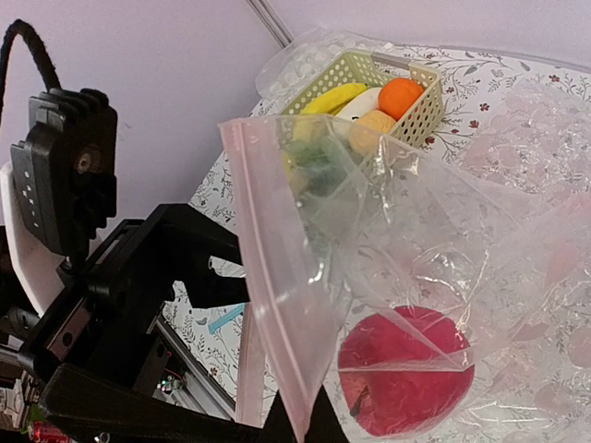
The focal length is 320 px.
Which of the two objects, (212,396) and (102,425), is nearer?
(102,425)

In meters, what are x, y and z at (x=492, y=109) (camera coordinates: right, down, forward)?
(0.297, -0.167, 0.394)

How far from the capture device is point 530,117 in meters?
0.354

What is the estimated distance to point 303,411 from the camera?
0.068m

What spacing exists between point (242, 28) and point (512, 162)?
0.666 metres

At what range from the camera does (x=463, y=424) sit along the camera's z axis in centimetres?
25.1

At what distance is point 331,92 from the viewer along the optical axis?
48.3 cm

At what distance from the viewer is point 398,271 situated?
0.337 m

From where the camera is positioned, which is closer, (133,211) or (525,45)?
(525,45)

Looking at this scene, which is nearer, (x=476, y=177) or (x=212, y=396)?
(x=476, y=177)

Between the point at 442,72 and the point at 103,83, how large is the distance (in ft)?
2.101

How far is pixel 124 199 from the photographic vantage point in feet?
2.011

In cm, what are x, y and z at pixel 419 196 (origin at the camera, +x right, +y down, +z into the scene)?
(15.1, -2.9, 36.6)

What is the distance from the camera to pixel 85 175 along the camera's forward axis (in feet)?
0.291

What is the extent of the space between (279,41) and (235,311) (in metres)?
0.689

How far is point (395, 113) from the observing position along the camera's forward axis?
410mm
